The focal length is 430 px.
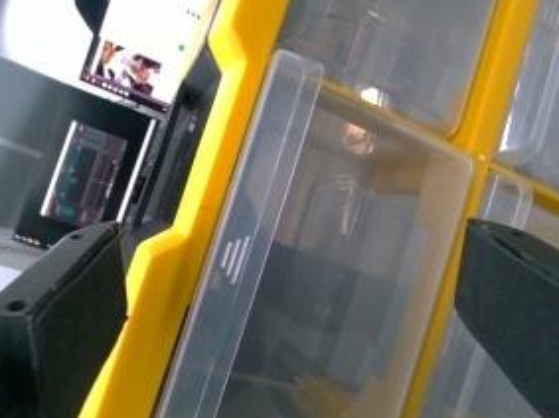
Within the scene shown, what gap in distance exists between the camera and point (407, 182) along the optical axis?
0.154 meters

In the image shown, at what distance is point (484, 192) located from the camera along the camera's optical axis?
162 mm

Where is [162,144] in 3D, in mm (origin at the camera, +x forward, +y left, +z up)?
(176, 49, 27)

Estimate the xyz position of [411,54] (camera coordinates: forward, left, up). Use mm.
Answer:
(156, -46, 55)

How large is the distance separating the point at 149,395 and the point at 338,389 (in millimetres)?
65

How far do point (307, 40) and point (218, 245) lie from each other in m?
0.067

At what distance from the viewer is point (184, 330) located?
118 mm

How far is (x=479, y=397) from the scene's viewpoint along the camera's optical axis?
0.171m

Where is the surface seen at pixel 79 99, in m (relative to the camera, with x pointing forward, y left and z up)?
(1.402, 0.676, 0.372)

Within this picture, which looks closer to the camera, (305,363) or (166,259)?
(166,259)

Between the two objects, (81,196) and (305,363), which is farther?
(81,196)

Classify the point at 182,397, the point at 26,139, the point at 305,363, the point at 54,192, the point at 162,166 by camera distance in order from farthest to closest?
1. the point at 26,139
2. the point at 54,192
3. the point at 162,166
4. the point at 305,363
5. the point at 182,397

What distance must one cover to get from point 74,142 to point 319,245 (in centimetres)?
144.5

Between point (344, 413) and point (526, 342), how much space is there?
0.083m

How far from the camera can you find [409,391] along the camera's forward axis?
0.507 feet

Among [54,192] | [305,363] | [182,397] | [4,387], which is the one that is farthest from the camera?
[54,192]

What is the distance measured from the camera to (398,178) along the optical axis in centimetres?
15.4

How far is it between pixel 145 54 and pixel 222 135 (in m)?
1.501

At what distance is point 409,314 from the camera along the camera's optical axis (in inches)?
6.04

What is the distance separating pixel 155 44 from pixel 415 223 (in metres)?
1.514

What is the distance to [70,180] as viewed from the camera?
138.4cm

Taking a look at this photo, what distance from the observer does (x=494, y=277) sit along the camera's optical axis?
0.090 meters

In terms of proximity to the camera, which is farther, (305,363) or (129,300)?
(305,363)
